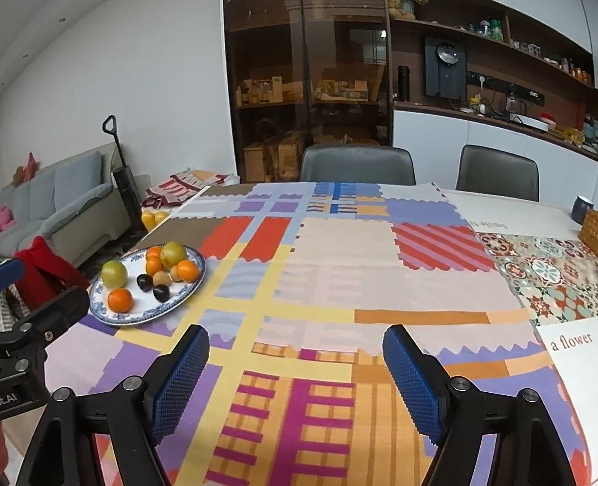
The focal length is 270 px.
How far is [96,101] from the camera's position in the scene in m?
1.60

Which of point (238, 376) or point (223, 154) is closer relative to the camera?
point (238, 376)

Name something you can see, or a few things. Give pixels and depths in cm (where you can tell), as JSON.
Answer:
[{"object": "floral-tile mat", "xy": [557, 275]}, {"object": "patchwork-patterned cloth", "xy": [336, 266], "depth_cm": 42.7}, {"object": "blue-and-white plate", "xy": [193, 288], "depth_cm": 37.1}, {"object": "dark mug", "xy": [582, 209]}]

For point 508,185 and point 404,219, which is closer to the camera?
point 404,219

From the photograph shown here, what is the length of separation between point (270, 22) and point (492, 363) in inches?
61.33

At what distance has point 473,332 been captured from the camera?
283 mm

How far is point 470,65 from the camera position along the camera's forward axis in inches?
46.45

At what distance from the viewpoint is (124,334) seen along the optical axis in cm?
30.4

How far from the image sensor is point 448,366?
24.8cm

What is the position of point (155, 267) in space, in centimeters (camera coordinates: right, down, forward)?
(-23.6, 3.9, 40.5)

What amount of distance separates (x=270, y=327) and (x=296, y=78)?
1.35m

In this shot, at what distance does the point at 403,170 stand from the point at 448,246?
1.400ft

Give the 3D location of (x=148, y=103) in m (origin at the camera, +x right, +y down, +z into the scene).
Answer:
(-1.098, -1.038, 1.591)

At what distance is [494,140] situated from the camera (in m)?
1.04

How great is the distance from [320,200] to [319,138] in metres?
0.85

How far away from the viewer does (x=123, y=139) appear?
1750mm

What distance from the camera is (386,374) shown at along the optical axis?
0.25m

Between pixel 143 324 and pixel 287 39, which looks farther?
pixel 287 39
